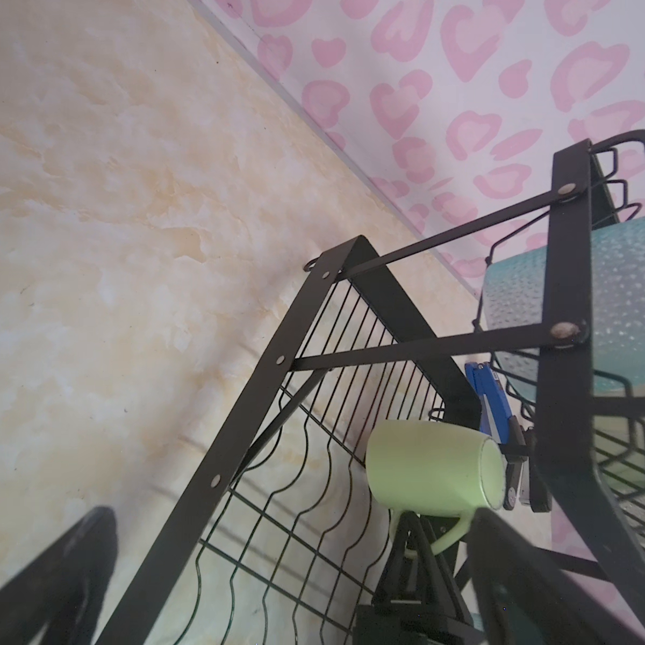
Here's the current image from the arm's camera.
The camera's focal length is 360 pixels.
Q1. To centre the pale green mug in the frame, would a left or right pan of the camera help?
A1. right

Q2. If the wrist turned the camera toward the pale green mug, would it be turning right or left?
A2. right

